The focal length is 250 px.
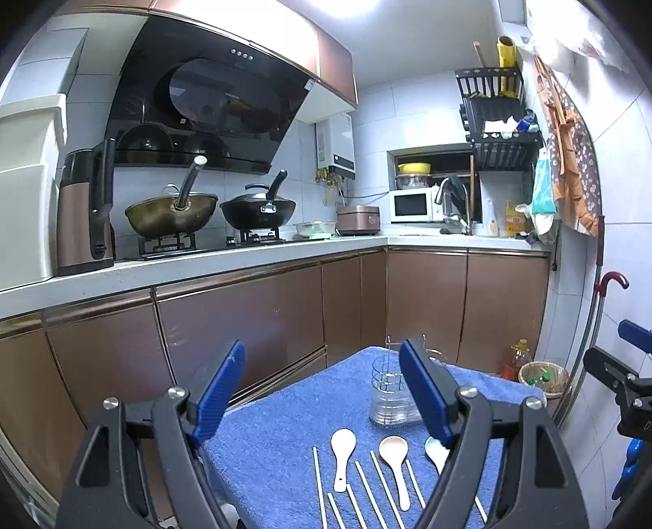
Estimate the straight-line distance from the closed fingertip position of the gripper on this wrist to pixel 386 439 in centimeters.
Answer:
35.6

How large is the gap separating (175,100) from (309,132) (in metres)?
1.179

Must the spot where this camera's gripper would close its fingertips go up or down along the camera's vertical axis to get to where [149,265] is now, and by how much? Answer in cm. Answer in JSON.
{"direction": "up", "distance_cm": 5.1}

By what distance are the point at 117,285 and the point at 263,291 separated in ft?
1.257

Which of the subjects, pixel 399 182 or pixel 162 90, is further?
pixel 399 182

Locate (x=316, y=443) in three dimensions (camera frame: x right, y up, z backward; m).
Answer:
(-0.011, -0.313, -0.383)

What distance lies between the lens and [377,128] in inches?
69.00

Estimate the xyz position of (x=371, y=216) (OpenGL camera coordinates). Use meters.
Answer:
(0.334, 0.395, -1.660)

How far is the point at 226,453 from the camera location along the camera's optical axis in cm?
33.9

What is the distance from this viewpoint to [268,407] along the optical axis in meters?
0.491

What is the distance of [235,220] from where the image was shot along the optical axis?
0.916 m

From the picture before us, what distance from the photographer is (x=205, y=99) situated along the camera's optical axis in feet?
2.172

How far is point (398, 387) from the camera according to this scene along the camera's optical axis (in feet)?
1.314

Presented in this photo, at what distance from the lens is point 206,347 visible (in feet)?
1.701

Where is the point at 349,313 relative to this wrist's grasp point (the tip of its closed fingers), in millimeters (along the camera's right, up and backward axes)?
(112, -135, -917)

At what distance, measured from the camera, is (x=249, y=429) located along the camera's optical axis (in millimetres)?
412

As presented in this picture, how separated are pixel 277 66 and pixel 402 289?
128.4cm

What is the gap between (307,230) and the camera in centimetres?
136.0

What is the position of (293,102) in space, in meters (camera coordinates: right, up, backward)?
(-0.142, 0.837, -1.004)

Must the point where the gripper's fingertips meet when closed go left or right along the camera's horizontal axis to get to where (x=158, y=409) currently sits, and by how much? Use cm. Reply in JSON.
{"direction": "left", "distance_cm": 5.7}

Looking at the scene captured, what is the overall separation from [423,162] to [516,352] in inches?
60.58

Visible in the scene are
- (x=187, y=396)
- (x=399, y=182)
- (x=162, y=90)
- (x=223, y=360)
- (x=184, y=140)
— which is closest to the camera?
(x=187, y=396)

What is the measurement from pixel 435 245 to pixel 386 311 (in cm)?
47.2

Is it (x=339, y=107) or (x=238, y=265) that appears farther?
(x=339, y=107)

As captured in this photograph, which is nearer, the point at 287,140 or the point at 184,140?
the point at 184,140

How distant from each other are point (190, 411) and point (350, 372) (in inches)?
24.53

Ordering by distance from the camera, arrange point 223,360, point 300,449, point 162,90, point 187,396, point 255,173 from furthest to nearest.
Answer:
point 255,173, point 162,90, point 300,449, point 223,360, point 187,396
